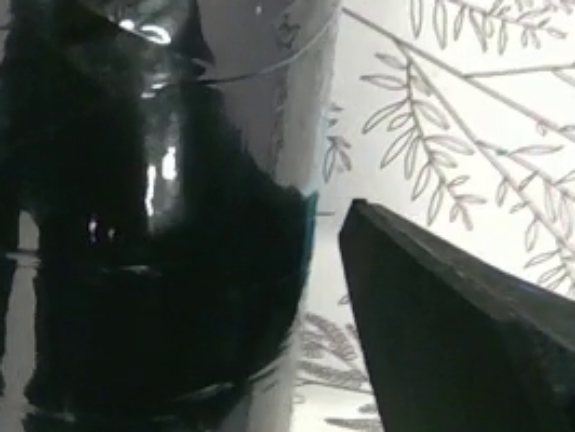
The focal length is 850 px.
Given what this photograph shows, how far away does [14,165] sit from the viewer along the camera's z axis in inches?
3.97

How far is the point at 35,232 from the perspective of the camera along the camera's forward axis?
10.4 centimetres

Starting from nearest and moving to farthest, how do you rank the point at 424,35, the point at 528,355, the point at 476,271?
the point at 528,355
the point at 476,271
the point at 424,35

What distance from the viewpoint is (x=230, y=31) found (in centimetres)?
10.4

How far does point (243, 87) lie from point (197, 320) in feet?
0.103

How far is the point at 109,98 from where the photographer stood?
3.92 inches

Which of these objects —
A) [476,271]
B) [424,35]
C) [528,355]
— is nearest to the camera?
[528,355]

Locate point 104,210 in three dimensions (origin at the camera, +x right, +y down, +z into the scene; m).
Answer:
(-0.023, -0.001, 0.104)

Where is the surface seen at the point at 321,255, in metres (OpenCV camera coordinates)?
(0.006, 0.008, 0.181)

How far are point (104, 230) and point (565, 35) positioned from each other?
4.10 inches

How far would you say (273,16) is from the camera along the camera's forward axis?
10.9cm

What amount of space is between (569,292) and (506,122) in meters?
0.040

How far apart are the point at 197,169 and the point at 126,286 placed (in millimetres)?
17

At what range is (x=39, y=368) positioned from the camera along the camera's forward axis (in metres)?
0.110

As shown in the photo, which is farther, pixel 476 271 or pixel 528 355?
pixel 476 271

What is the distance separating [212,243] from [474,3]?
0.080m

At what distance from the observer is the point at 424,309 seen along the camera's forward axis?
4.85 inches

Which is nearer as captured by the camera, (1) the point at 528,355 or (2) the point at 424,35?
(1) the point at 528,355

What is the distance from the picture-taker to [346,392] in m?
0.195

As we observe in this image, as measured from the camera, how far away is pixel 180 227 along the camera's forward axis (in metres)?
0.109

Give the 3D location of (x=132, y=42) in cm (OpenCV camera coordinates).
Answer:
(-1.8, -2.1, 9.8)

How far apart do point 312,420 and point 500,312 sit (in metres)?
0.101
